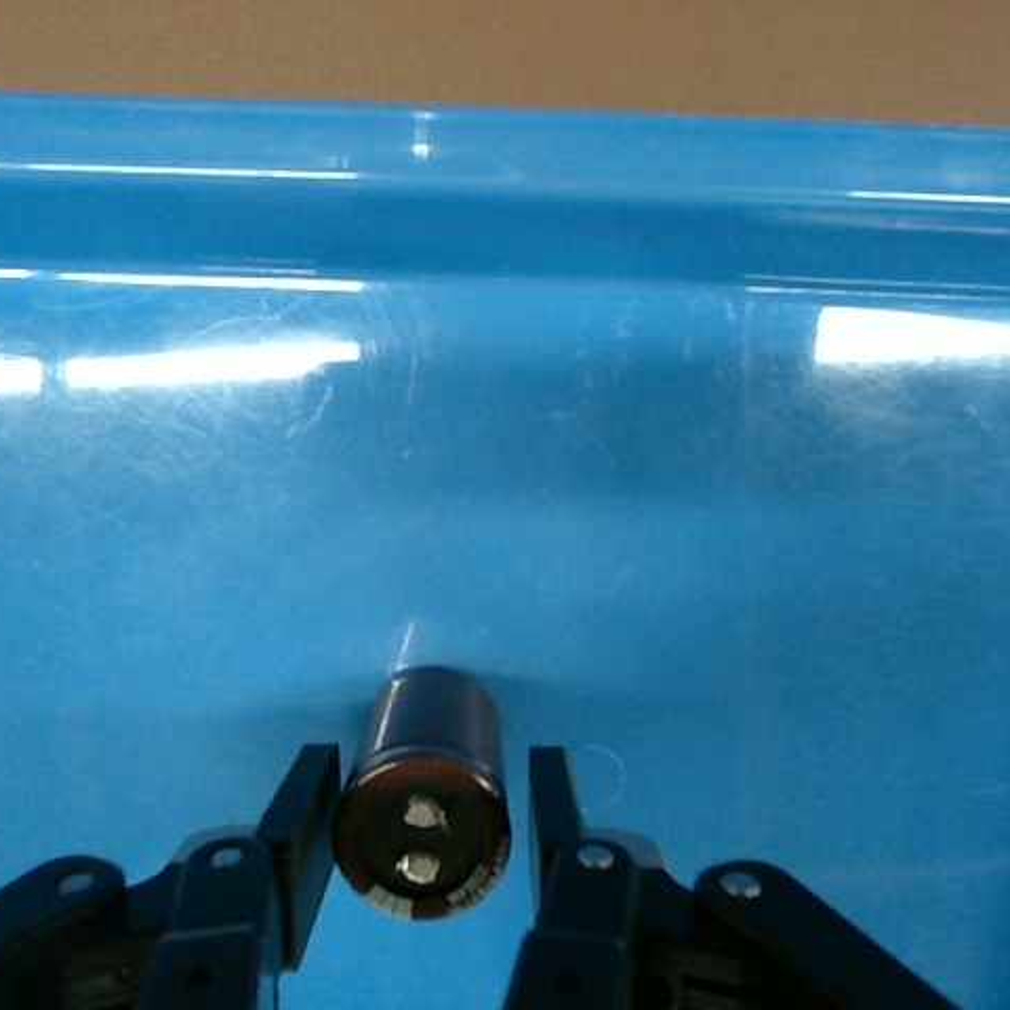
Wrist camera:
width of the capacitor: 26 mm.
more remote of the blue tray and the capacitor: The blue tray.
